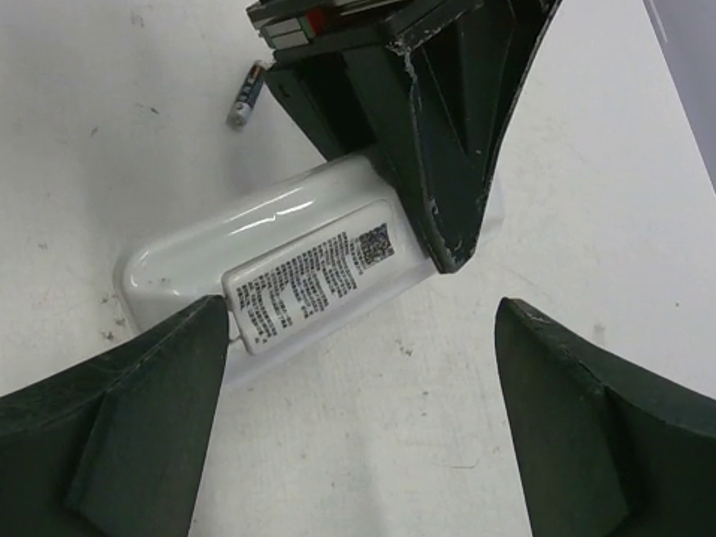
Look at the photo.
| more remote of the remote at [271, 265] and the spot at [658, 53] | The spot at [658, 53]. |
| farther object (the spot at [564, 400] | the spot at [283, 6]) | The spot at [283, 6]. |
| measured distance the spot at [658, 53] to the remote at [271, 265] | 62.5 cm. |
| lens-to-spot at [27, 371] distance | 22.9 cm. |
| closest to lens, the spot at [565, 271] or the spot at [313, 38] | The spot at [313, 38]. |
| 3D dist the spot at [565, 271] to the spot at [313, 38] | 31.7 cm. |
